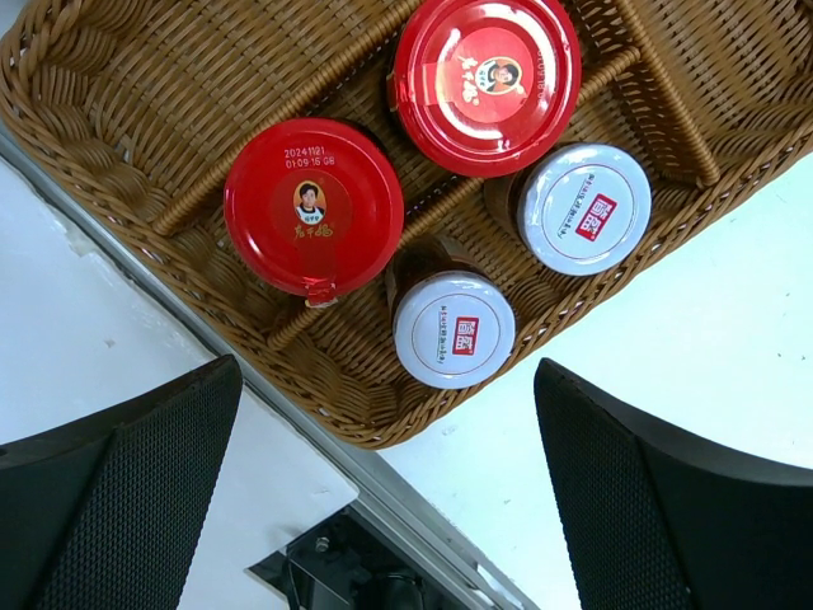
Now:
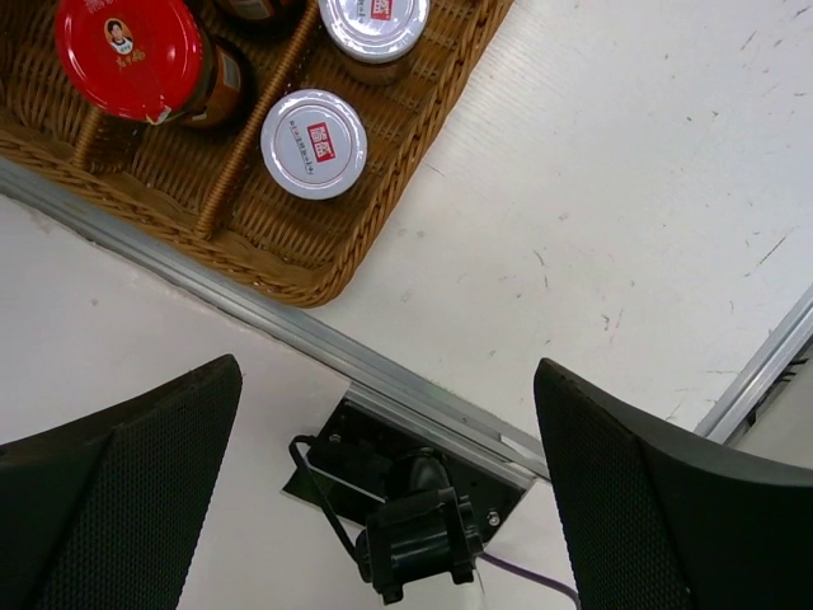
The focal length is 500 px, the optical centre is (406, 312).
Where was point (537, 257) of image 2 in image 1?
hidden
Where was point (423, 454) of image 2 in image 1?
[404, 578]
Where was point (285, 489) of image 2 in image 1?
[251, 569]
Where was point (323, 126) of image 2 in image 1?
[475, 321]
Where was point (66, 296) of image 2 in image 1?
[79, 327]
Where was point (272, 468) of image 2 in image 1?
[248, 549]
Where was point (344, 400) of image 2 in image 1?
[347, 507]
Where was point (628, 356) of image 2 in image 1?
hidden
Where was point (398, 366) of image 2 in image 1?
[411, 488]
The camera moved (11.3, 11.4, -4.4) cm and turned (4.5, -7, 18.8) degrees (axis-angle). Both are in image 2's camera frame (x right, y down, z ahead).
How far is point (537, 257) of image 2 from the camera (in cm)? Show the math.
Match in image 1: hidden, so can't triangulate
Estimated depth ≈ 42.0 cm
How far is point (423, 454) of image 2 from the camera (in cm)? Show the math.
Match in image 1: (404, 578)
Lens distortion: small
With the camera's turn undone = (404, 578) rotated by (-4.5, 7, -18.8) degrees = (564, 611)
Shift in y = 611 - 454 = 157 px
Pixels from centre = 611 - 312 = 299 px
Depth = (focal length · move down - pixels from centre · move ahead) / shift = (500 · 11.4 - 299 · (-4.4)) / 157 = (5700 - (-1315.6)) / 157 = 7015.6 / 157 = 44.7 cm
